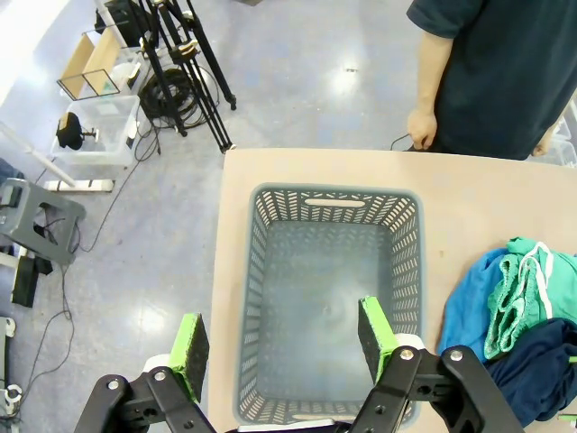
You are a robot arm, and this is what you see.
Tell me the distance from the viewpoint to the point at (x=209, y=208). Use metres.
1.47 m
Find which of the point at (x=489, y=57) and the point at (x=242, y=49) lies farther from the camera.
The point at (x=242, y=49)
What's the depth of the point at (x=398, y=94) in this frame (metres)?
1.63 m
